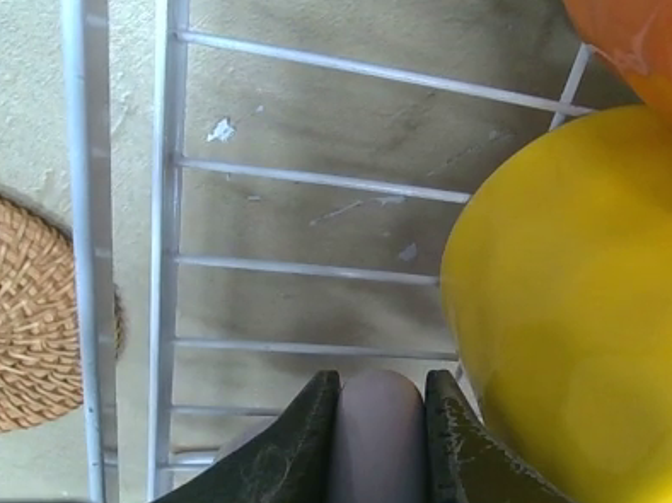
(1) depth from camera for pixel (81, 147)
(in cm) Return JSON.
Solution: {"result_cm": 18.9}
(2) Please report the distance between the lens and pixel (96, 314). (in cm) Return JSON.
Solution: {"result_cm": 21.8}
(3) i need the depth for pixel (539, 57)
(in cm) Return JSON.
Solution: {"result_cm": 18.4}
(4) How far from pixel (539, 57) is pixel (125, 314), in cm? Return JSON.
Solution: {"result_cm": 15.2}
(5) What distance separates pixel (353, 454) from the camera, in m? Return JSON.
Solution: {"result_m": 0.120}
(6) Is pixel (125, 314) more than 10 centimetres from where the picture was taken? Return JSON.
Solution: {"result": true}
